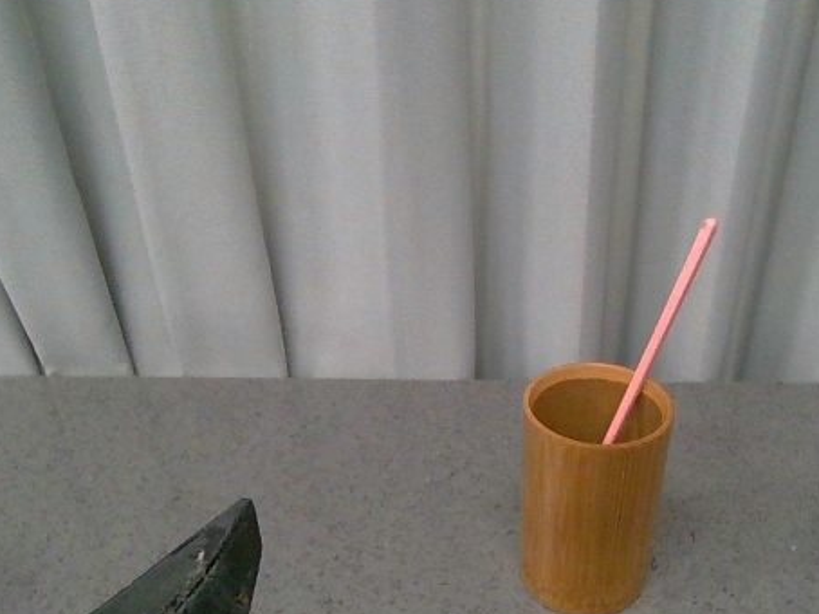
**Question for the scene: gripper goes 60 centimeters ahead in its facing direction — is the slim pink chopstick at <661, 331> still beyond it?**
no

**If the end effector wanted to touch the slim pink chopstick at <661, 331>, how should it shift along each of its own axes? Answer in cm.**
right 9.3 centimeters, down 12.2 centimeters, forward 28.5 centimeters

